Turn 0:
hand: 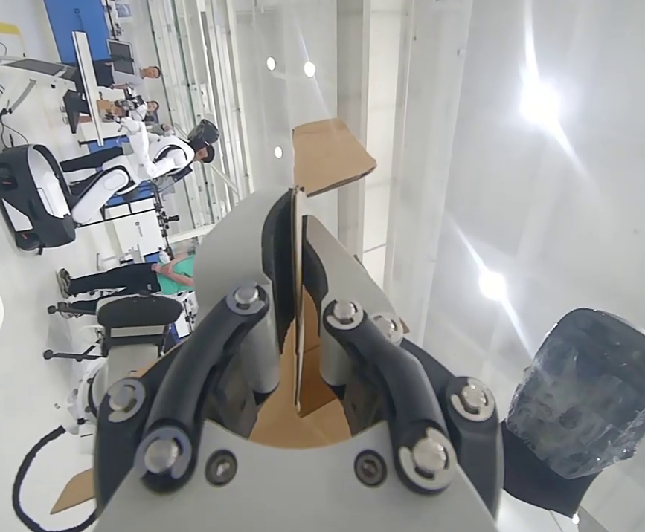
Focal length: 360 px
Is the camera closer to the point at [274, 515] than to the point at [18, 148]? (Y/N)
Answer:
Y
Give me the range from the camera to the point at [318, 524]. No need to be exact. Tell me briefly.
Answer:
6 centimetres, roughly.
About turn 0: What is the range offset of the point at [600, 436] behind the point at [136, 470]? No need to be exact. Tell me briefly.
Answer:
Approximately 40 centimetres.
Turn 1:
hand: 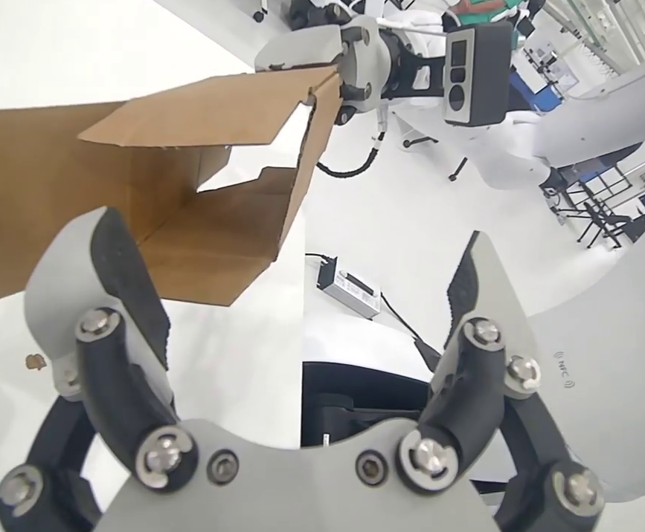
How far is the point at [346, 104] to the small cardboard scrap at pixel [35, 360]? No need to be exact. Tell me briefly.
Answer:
Looks like 30 centimetres.
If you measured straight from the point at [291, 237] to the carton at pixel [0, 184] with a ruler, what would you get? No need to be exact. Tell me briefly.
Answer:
It comes to 38 centimetres.
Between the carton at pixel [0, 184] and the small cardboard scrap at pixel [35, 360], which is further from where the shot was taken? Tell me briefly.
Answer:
The small cardboard scrap is the more distant one.
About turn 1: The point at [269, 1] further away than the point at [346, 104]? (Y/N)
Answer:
Y
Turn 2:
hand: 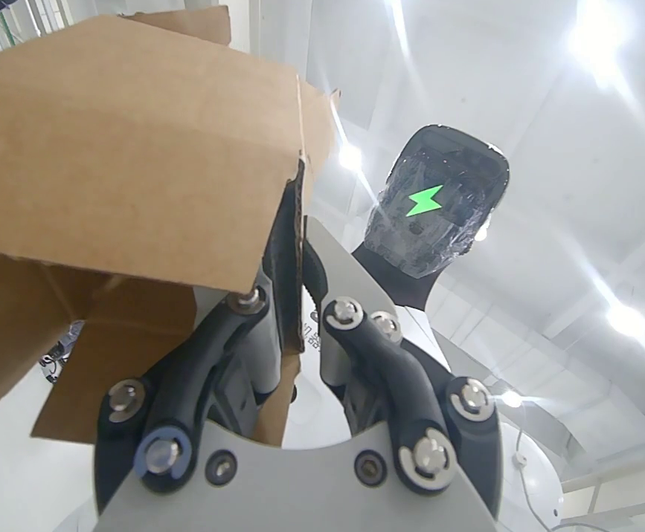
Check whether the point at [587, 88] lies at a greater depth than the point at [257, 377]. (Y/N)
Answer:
Y
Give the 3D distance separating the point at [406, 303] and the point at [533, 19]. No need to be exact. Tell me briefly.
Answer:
Estimated: 403 centimetres.
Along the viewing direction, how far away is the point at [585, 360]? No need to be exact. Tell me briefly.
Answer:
492 centimetres from the camera.
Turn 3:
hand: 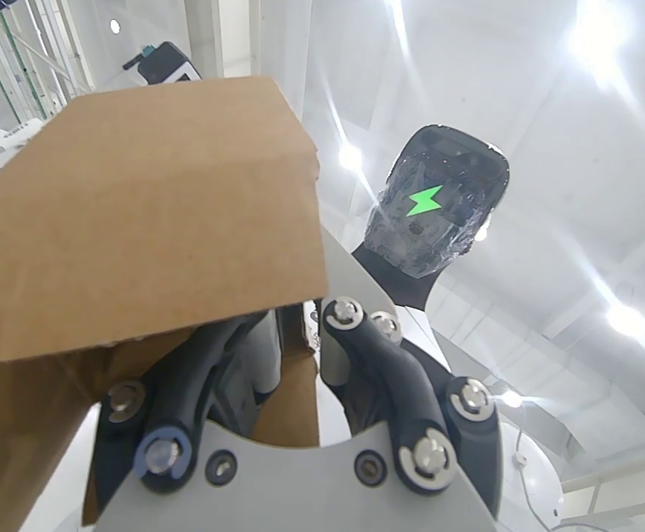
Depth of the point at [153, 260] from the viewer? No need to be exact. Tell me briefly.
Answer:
7 centimetres or so.
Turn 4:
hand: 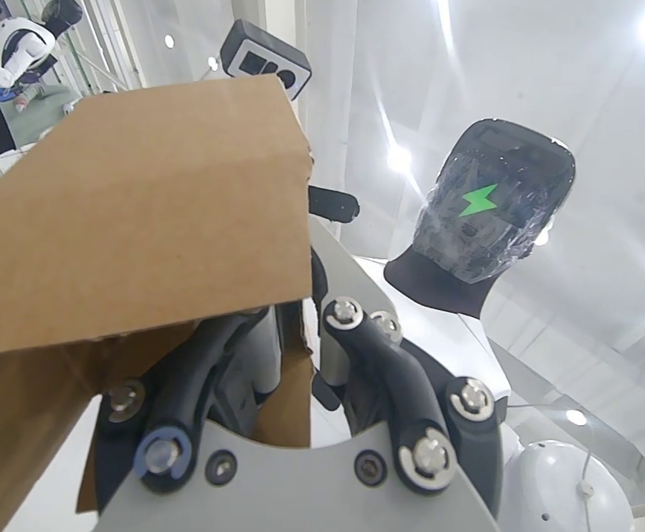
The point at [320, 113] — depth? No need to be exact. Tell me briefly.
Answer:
The point at [320, 113] sits about 570 centimetres away.
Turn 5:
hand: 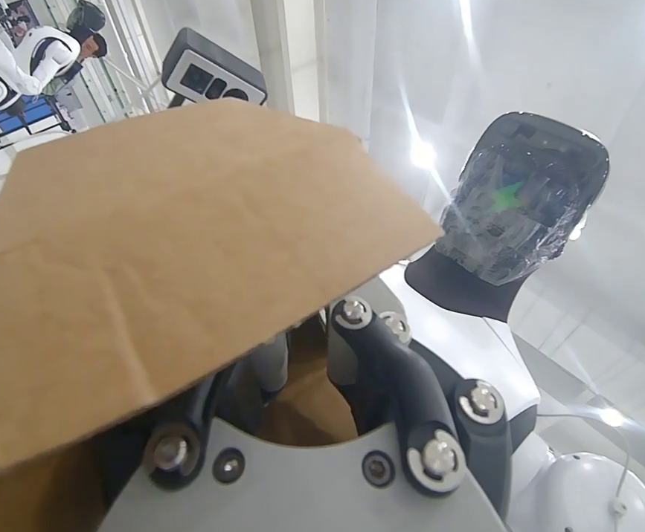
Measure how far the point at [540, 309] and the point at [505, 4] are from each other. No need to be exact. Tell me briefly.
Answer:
Looks like 399 centimetres.
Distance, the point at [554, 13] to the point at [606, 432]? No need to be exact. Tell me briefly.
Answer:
Roughly 499 centimetres.
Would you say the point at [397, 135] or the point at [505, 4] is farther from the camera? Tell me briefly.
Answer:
The point at [397, 135] is deeper.
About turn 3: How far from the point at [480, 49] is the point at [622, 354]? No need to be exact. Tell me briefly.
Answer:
I'd say 396 centimetres.
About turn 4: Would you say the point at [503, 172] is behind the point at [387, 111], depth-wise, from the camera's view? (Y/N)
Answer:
N
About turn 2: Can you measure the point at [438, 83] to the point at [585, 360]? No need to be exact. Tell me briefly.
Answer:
It comes to 408 centimetres.
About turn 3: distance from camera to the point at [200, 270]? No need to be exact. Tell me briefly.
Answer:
About 7 centimetres.
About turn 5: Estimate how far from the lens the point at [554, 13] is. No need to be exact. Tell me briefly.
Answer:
The point at [554, 13] sits about 318 centimetres away.
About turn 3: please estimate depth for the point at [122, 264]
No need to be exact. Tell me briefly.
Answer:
Maybe 7 centimetres.
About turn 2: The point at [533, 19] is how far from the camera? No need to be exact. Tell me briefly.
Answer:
313 centimetres from the camera.
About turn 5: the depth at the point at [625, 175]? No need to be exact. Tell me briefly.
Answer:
Around 360 centimetres.
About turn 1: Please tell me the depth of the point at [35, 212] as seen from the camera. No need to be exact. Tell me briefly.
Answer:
Its depth is about 13 centimetres.
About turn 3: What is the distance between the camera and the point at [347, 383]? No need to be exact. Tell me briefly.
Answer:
I'd say 9 centimetres.
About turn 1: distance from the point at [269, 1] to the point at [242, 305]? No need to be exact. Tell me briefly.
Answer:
Approximately 269 centimetres.
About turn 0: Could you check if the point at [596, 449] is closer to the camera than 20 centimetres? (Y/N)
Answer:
N
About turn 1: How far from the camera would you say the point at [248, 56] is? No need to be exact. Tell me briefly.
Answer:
Approximately 183 centimetres.
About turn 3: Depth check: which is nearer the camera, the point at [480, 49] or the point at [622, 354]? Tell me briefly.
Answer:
The point at [480, 49] sits closer.
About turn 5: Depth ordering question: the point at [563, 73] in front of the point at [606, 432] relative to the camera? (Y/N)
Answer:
Y
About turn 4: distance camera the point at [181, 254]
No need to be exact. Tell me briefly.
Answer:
8 centimetres or so.
